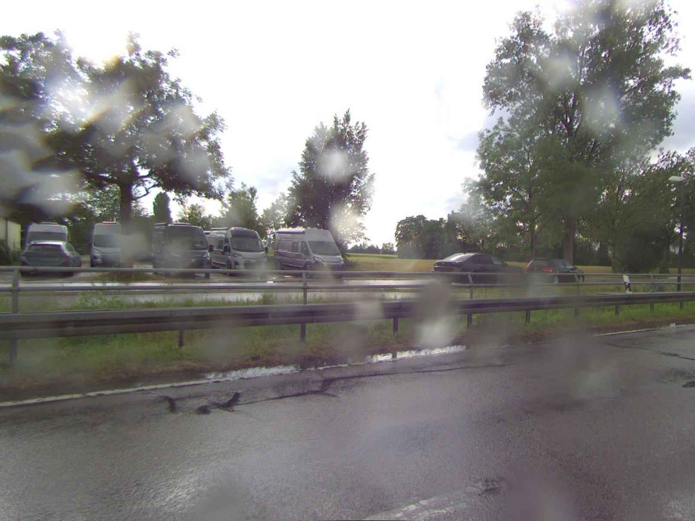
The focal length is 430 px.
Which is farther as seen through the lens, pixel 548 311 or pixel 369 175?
pixel 369 175

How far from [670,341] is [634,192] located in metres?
41.3

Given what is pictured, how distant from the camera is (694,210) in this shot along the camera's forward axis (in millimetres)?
45163

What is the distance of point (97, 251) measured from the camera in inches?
1027

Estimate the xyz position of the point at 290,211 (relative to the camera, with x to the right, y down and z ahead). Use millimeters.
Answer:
(-5154, -4357, 39650)

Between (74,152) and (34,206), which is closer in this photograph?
(74,152)

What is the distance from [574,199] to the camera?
1297 inches

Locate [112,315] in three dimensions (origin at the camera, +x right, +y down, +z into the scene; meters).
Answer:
(-3.14, 0.72, 5.90)

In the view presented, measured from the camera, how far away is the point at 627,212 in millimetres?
42244

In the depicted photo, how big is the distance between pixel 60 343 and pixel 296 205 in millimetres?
29952

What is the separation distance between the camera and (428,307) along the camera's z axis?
333 inches

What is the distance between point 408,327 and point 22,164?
60.6ft

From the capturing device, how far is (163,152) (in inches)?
675

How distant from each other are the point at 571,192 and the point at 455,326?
2711 cm

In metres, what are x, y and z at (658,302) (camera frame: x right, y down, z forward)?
(11.03, 1.44, 14.60)

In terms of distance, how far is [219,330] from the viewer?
8.29 metres

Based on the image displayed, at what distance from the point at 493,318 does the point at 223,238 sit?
17226mm

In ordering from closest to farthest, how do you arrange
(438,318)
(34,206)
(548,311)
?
(438,318), (548,311), (34,206)

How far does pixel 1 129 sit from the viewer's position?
52.4ft

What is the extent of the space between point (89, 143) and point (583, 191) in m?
37.3

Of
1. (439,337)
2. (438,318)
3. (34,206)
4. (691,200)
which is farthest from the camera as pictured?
(691,200)

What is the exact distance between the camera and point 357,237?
36.6m

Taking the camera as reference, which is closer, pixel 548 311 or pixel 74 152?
pixel 548 311
